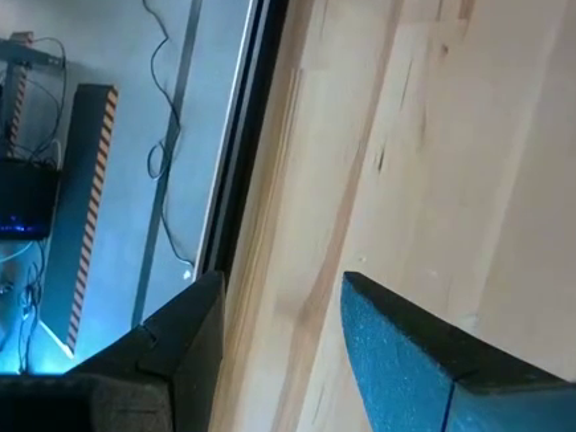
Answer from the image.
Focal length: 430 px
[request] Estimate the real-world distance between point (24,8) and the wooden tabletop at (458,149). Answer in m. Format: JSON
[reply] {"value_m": 3.856}
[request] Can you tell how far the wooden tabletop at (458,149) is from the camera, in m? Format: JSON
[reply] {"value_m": 0.251}
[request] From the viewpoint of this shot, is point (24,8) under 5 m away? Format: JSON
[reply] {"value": true}
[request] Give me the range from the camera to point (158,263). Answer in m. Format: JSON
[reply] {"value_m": 1.845}
